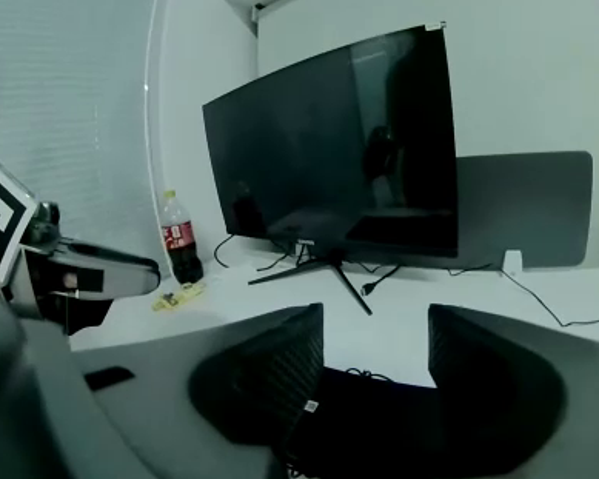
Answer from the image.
- far object pixel 334,239 vs pixel 410,60: pixel 334,239
- pixel 498,250 to pixel 410,60 dist: 39.6 cm
- pixel 310,50 observed depth: 68.4 cm
- distance from camera to pixel 319,25: 63.1 cm
- straight-line distance pixel 347,313 to pixel 334,239: 14.3 cm
- range to pixel 347,313: 42.3 cm
- pixel 498,250 depth estimate: 35.7 cm
